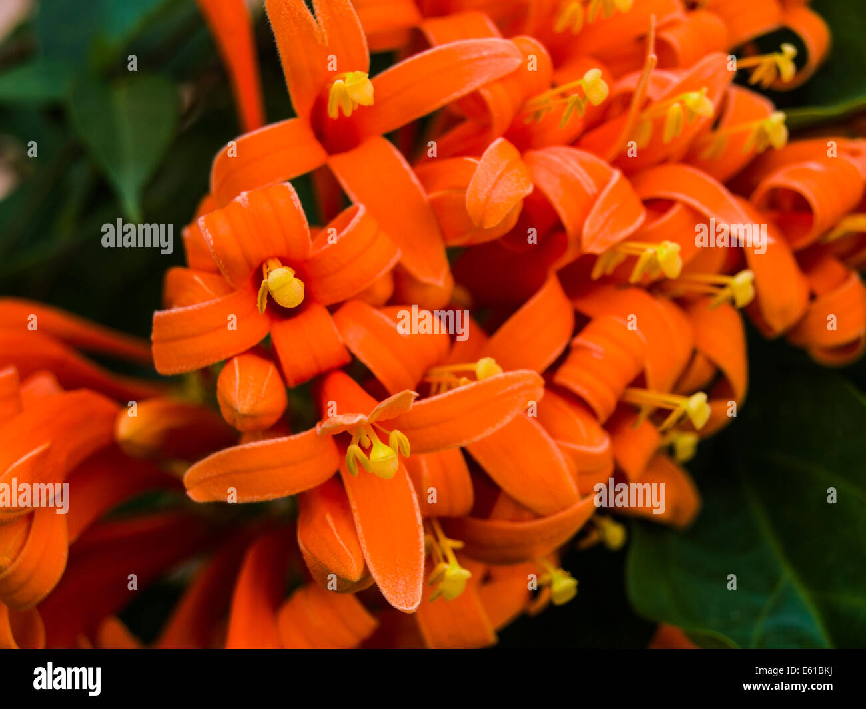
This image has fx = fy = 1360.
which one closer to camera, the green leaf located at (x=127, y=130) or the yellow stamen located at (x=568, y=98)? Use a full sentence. Weighing the green leaf located at (x=127, y=130) against the yellow stamen located at (x=568, y=98) for camera distance, the nearer is the yellow stamen.
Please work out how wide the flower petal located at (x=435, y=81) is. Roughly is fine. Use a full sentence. The flower petal located at (x=435, y=81) is roughly 7 mm across.
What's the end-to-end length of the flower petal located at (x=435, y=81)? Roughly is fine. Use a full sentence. The estimated length of the flower petal located at (x=435, y=81) is 22 mm.
